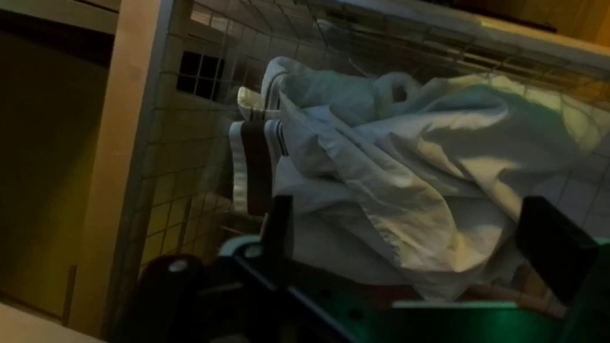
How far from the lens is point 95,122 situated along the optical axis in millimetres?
875

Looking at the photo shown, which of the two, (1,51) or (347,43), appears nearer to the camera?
(347,43)

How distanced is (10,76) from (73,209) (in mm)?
299

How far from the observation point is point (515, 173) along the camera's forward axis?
1.217 feet

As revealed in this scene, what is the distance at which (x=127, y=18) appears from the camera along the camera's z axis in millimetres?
354

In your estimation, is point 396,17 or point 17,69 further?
point 17,69

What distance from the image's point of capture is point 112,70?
36.5 centimetres

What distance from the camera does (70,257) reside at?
0.951 meters

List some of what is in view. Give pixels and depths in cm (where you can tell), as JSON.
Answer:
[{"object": "wire tray", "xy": [204, 144]}, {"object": "cloth", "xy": [413, 172], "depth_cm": 37.7}]

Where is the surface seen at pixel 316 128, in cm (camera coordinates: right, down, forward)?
(1.1, -3.8, 37.4)

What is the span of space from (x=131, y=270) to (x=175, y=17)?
9.56 inches

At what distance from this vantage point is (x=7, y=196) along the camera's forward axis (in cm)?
94.9

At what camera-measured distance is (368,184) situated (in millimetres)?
377

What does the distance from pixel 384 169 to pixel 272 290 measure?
288 mm

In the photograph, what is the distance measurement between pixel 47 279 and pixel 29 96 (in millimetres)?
407

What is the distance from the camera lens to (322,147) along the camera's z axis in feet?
1.228

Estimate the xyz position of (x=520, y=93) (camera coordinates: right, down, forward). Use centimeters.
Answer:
(19.1, -6.9, 36.3)
